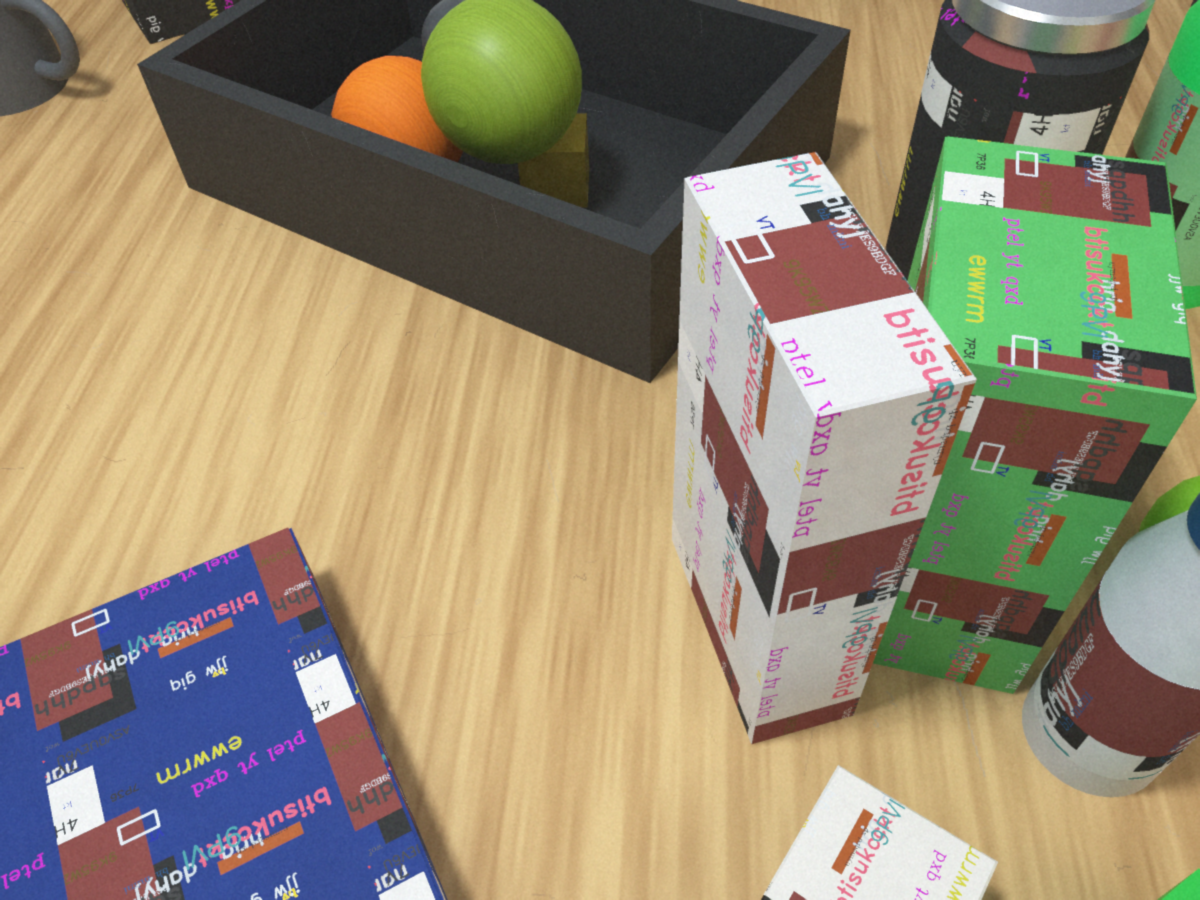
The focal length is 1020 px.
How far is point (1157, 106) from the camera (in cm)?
43.5
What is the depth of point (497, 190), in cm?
43.6
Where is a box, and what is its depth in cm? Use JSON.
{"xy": [1047, 396], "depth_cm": 25.2}
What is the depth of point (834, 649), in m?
0.312
